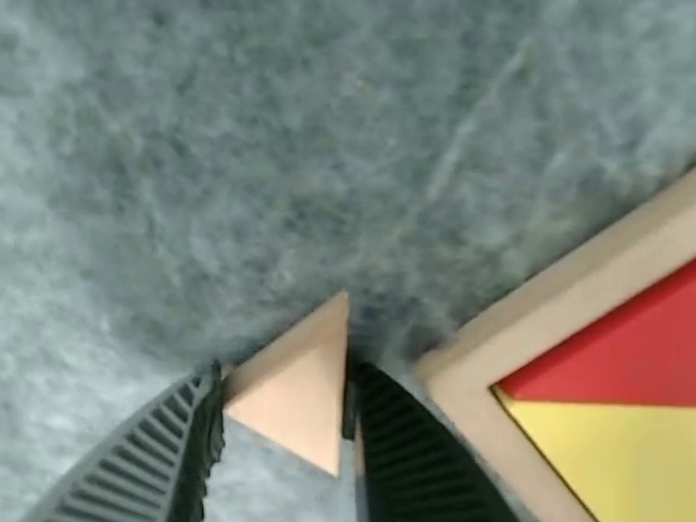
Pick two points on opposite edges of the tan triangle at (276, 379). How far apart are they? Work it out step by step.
True span ~ 2.6 cm
Opposite edges: (228, 376), (345, 384)
Apparent span = sqrt((345 - 228)**2 + (384 - 376)**2) = 117 px
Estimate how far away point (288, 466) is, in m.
0.138
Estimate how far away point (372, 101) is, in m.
0.098
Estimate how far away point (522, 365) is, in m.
0.116
